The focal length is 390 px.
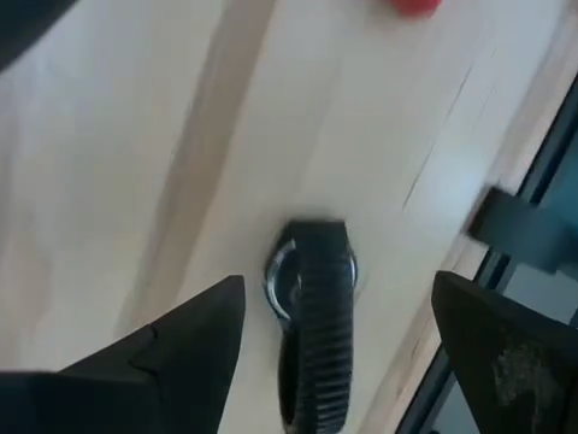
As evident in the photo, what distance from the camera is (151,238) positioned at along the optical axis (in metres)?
0.14

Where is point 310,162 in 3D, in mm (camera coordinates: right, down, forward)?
(8, -20, 143)

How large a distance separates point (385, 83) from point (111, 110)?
9.3cm

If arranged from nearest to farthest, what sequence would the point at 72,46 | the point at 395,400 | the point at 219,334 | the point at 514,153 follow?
the point at 219,334, the point at 72,46, the point at 514,153, the point at 395,400

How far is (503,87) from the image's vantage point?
0.504 feet

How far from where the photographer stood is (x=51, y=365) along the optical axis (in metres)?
0.14

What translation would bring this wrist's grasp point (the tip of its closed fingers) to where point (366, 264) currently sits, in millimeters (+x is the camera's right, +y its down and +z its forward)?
(17, 0, 55)

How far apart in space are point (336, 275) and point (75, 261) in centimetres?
8.8

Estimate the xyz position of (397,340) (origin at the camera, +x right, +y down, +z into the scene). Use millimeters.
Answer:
(52, 59, 182)

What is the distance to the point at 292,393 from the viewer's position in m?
0.14

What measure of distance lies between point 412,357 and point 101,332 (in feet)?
0.45

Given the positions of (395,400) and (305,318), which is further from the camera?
(395,400)

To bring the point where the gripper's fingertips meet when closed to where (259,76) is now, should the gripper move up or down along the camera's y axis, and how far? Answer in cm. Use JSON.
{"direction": "up", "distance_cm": 6.6}

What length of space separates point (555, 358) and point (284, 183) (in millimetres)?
100

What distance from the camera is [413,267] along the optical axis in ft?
0.56

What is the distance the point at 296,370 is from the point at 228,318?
0.193ft

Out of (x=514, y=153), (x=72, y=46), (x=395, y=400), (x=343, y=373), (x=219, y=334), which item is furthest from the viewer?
(x=395, y=400)

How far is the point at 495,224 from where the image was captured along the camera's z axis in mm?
166

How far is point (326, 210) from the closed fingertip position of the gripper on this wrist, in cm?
4.8

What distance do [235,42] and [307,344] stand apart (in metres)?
0.10

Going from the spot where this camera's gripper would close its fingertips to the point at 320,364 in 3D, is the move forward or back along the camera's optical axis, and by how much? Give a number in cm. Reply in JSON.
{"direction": "forward", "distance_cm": 2.3}

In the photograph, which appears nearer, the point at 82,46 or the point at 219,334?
the point at 219,334

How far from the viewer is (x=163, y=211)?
0.14m

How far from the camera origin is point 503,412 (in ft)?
0.24

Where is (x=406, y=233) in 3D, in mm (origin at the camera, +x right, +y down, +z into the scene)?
(50, 7, 164)

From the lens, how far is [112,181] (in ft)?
0.42
